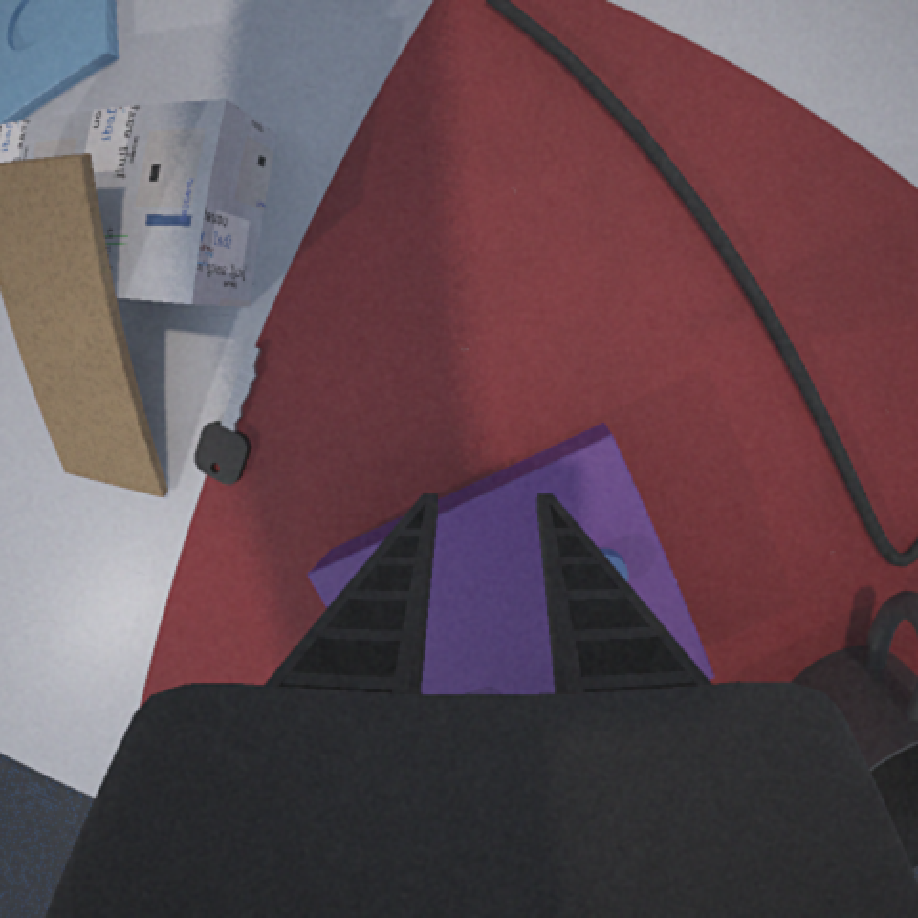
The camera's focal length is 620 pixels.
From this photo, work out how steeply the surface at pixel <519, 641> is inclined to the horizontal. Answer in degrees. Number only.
0
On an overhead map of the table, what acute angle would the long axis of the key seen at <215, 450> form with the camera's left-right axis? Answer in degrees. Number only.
66
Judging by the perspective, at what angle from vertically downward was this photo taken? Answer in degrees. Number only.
14
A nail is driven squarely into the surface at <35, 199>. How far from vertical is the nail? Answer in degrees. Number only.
28
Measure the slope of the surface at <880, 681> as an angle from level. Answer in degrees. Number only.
89
